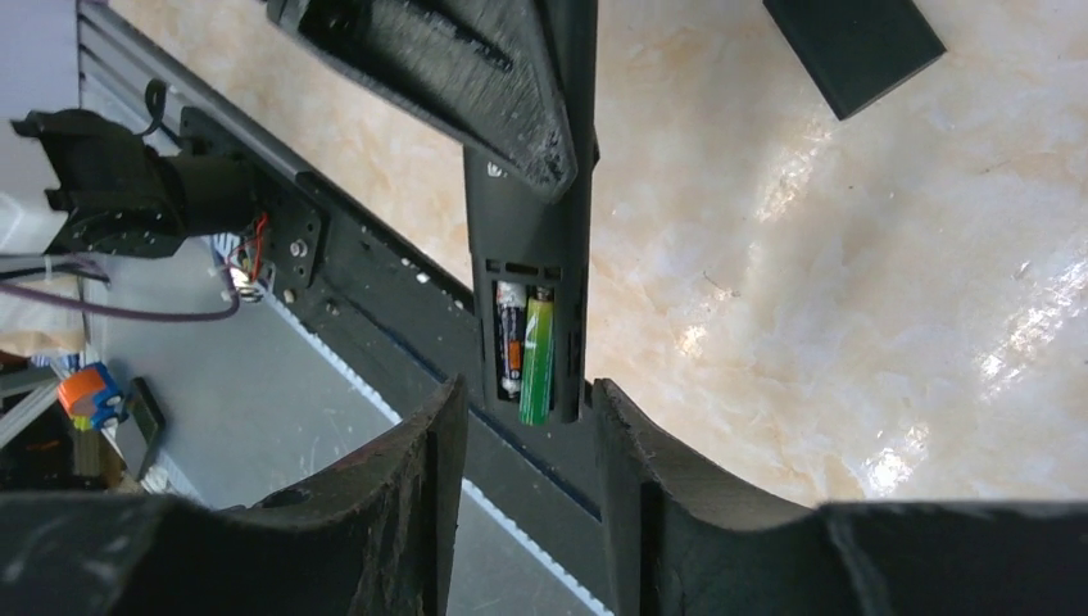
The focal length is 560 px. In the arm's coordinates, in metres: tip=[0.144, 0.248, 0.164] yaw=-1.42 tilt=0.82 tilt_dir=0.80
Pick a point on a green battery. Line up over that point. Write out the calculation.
Green battery: pixel (542, 307)
Spot straight below the gripper: (704, 290)
Offset right in the image ≈ -0.016 m
Offset up in the image ≈ 0.015 m (measured in the arm's xy plane; from this camera angle, the point appears below the landing spot)
Image right, in the arm's axes = (cos(yaw), sin(yaw)) = (cos(-1.42), sin(-1.42)) = (0.150, -0.989)
Image up, in the arm's axes = (-sin(yaw), cos(yaw)) = (0.989, 0.150)
Move = offset right · image right + offset up · image up = -0.016 · (0.150, -0.989) + 0.015 · (0.989, 0.150) = (0.012, 0.018) m
Goal = tip + move = (0.144, 0.248) + (0.012, 0.018) = (0.156, 0.266) m
Length of the move = √(0.012² + 0.018²) = 0.022 m
Lined up to begin with (within 0.02 m)? 0.022 ≥ 0.02, so no
